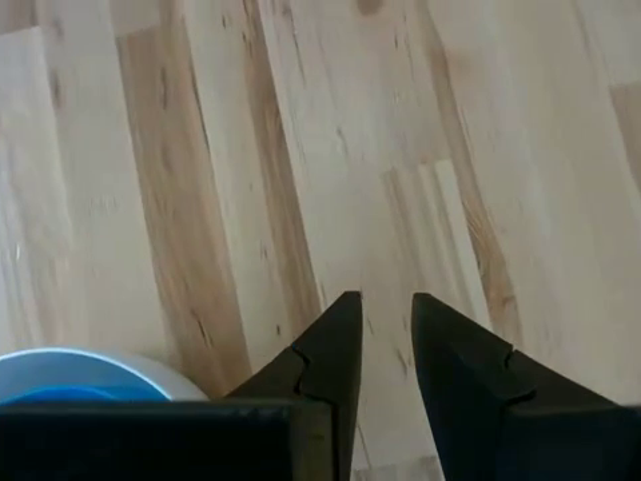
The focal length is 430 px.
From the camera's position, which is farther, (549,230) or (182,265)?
(182,265)

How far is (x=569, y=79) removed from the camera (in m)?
0.234

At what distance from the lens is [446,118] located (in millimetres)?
240

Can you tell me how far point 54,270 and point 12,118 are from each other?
96mm

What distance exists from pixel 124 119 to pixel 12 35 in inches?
3.60

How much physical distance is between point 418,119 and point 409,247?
0.073 metres

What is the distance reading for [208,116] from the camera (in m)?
0.255

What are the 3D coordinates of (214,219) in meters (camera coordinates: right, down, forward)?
(-0.059, -0.012, 0.248)

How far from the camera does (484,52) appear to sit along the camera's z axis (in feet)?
0.792

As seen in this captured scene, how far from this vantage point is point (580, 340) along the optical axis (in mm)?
219

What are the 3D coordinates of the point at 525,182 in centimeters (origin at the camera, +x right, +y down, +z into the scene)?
(11.3, -3.2, 23.1)

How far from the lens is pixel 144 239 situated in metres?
0.252

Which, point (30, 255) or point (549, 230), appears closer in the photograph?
point (549, 230)

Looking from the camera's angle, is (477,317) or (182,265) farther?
(182,265)

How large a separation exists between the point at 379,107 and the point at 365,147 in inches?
0.98

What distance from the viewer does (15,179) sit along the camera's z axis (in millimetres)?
265

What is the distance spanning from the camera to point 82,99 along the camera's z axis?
26.6 cm

